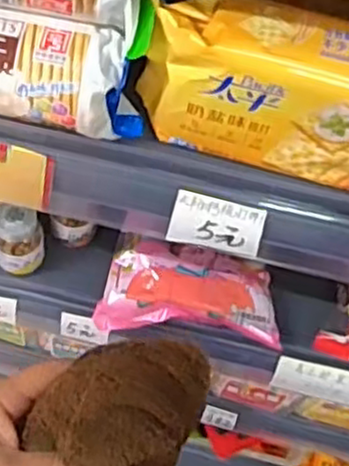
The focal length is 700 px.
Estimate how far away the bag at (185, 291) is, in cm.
59.3
